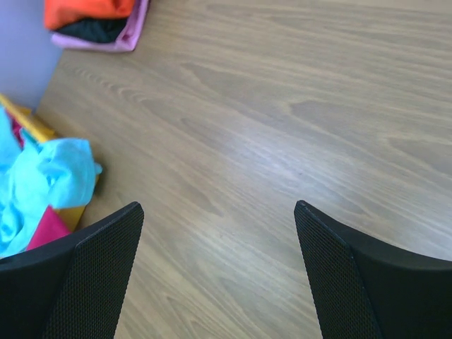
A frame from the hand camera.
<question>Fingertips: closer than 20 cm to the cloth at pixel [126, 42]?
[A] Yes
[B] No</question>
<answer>[B] No</answer>
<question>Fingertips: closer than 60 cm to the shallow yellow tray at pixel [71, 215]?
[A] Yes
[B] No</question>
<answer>[A] Yes</answer>
